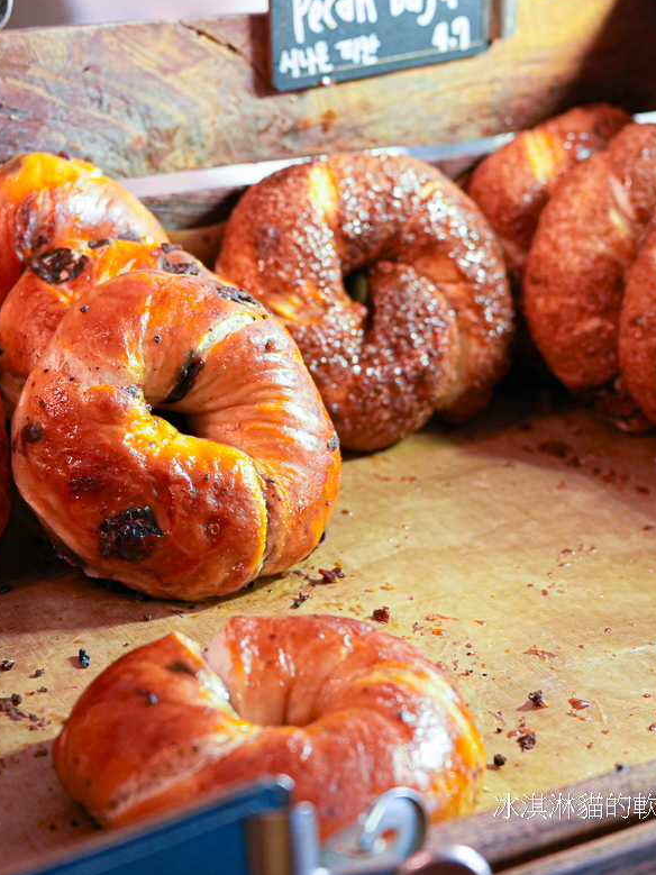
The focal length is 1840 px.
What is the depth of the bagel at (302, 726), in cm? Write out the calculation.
Endpoints: (54, 747), (483, 747)
Real size ≈ 10.6 cm
Size in the image = 483 - 54 = 429 px
Distance from the camera = focal length * real size / size in the image = 1840 * 10.6 / 429 = 45.5 cm
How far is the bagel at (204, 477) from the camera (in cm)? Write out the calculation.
Endpoints: (11, 437), (339, 439)
Real size ≈ 9.7 cm
Size in the image = sqrt((339 - 11)^2 + (439 - 437)^2) = 328 px
Distance from the camera = focal length * real size / size in the image = 1840 * 9.7 / 328 = 54.4 cm
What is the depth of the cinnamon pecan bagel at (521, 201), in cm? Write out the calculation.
Endpoints: (630, 117), (514, 295)
Real size ≈ 8.1 cm
Size in the image = sqrt((630 - 514)^2 + (295 - 117)^2) = 212 px
Distance from the camera = focal length * real size / size in the image = 1840 * 8.1 / 212 = 70.3 cm
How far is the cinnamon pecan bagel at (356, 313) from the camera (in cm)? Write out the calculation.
Endpoints: (294, 164), (473, 414)
Real size ≈ 10.8 cm
Size in the image = sqrt((473 - 294)^2 + (414 - 164)^2) = 307 px
Distance from the camera = focal length * real size / size in the image = 1840 * 10.8 / 307 = 64.7 cm
